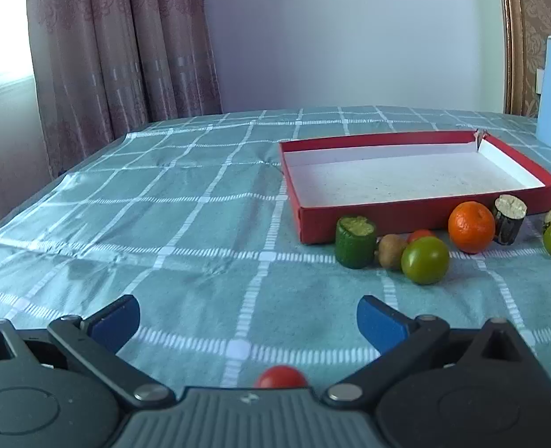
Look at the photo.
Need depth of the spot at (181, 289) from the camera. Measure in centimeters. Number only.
22.4

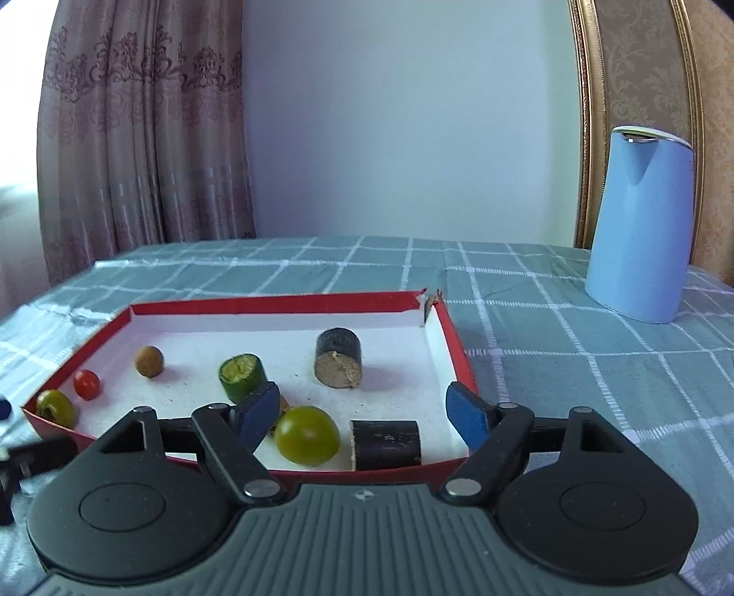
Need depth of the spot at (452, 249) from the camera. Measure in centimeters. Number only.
57.4

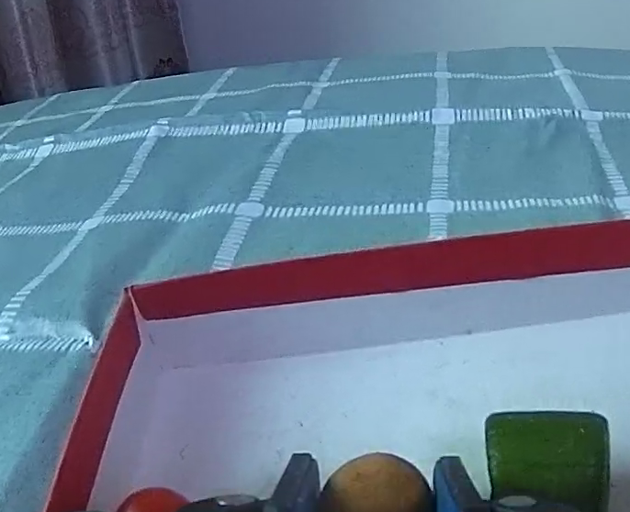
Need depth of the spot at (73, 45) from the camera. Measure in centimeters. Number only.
112.0

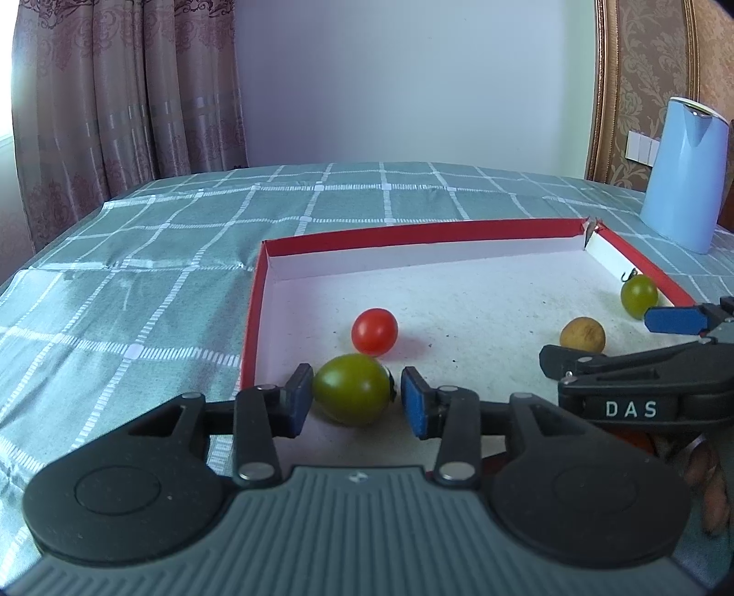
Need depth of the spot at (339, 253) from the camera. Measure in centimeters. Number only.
26.6

